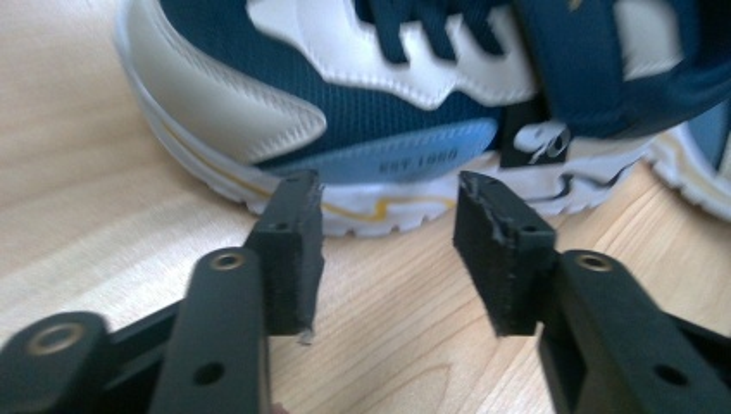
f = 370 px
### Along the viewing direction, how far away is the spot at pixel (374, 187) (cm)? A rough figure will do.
I'd say 12 centimeters.

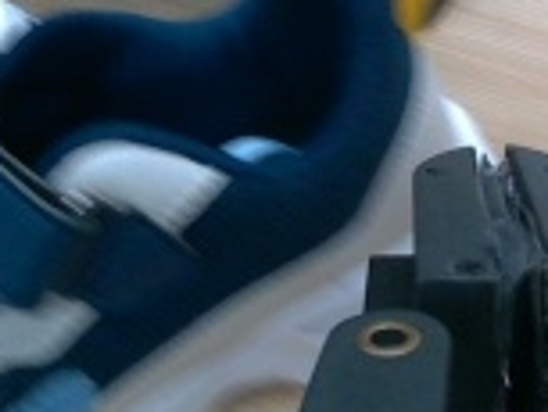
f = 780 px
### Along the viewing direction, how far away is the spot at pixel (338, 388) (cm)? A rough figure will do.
I'd say 7 centimeters.

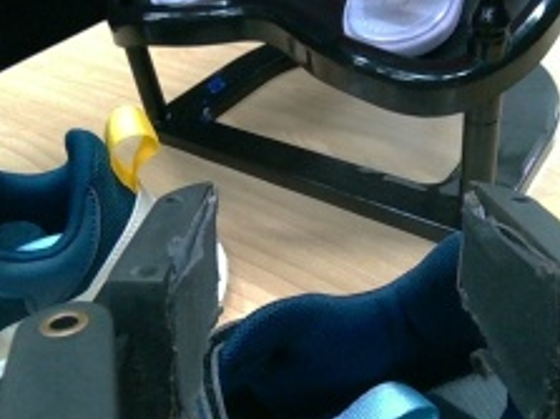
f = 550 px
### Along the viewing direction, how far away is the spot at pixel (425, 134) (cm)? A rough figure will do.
I'd say 37 centimeters.

